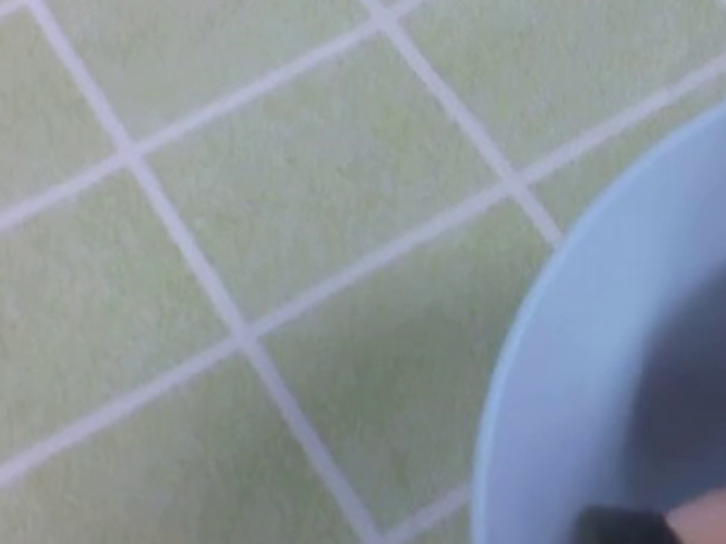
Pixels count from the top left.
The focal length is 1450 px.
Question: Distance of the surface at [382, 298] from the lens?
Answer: 24.1 centimetres, roughly.

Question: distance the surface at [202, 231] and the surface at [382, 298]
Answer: About 3.5 centimetres, straight-line.

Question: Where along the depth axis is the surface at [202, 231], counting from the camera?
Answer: 25.4 centimetres from the camera.

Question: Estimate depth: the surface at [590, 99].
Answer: It's roughly 25.7 centimetres from the lens.

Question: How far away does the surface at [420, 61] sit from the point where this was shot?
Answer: Its depth is about 26.7 centimetres.

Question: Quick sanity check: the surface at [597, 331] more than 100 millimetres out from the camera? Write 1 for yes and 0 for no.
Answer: 1

